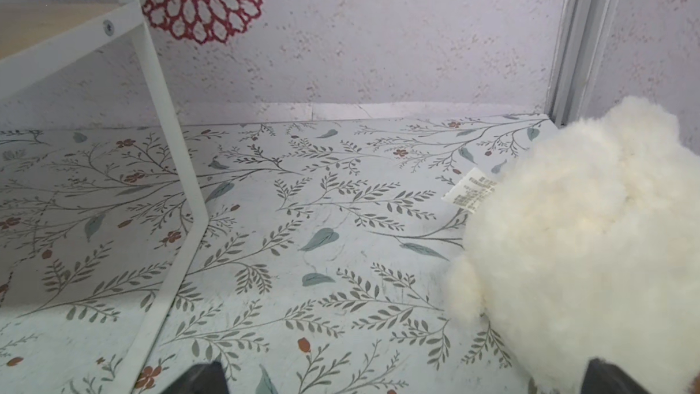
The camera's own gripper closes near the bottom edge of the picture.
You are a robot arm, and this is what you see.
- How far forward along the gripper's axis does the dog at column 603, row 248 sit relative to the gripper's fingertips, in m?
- About 0.086 meters
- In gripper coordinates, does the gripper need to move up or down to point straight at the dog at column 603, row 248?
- Down
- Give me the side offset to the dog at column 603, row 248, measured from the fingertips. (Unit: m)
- 0.093 meters to the right
